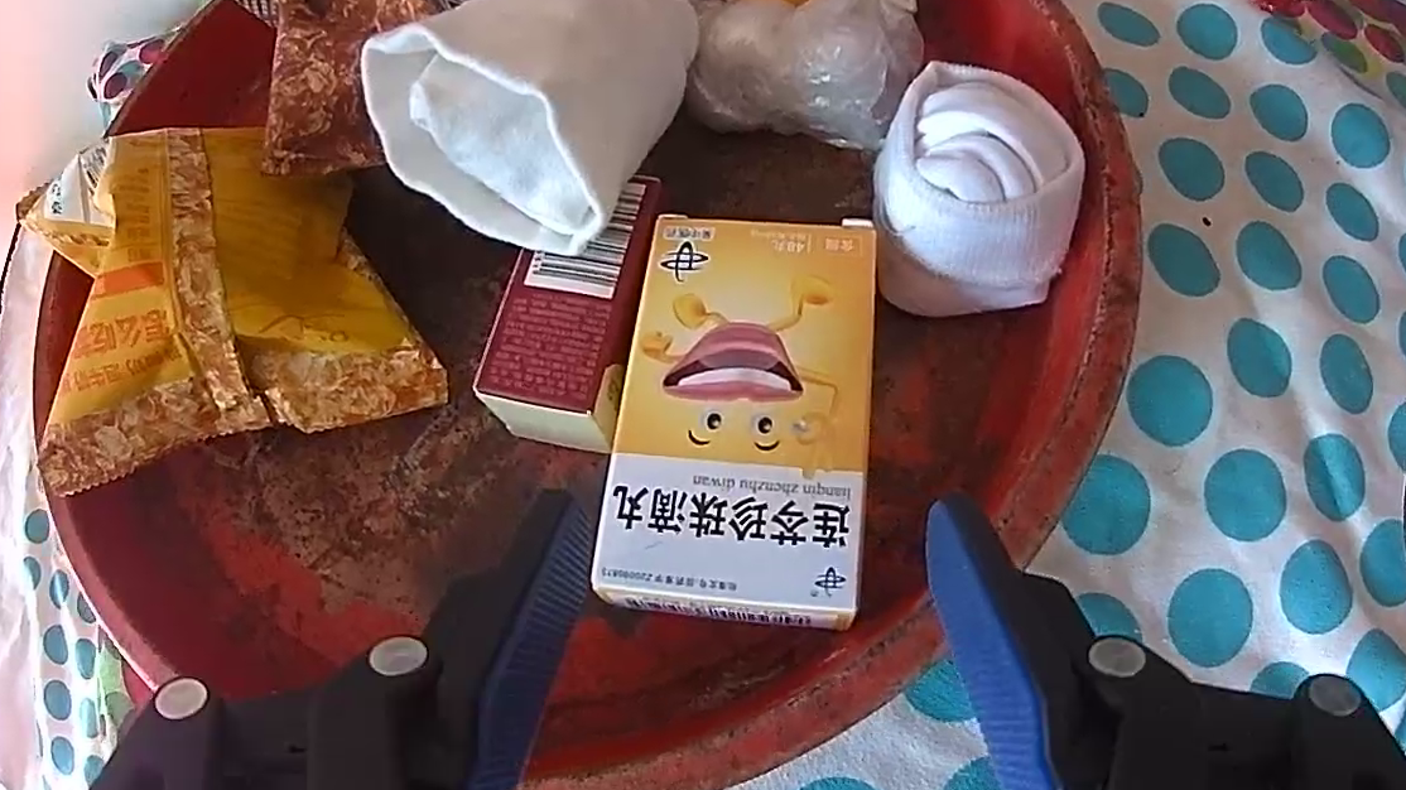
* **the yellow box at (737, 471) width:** 5.0 cm
